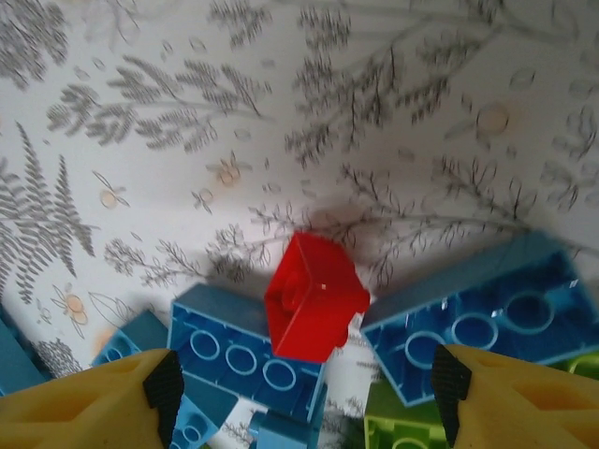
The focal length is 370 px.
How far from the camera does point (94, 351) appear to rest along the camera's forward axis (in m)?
0.198

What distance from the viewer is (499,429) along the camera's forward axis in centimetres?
6.5

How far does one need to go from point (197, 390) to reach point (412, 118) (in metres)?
0.142

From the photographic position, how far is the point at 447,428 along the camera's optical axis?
0.087m

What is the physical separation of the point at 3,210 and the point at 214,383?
0.149 meters

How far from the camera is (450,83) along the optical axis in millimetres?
115

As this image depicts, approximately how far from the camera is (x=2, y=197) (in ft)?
0.619

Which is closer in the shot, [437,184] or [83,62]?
[437,184]

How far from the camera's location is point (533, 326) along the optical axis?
0.346 ft

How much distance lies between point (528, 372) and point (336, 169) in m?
0.085

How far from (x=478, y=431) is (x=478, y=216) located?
2.81 inches

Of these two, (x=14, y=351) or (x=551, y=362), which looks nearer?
(x=551, y=362)

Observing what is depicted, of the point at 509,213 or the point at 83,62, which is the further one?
the point at 83,62

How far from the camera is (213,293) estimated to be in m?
0.154

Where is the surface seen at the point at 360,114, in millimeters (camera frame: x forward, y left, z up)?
(126, -20, 38)

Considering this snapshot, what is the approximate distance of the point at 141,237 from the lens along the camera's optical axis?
6.59 inches

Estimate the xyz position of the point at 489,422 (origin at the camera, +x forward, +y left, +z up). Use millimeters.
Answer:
(68, -35, -37)
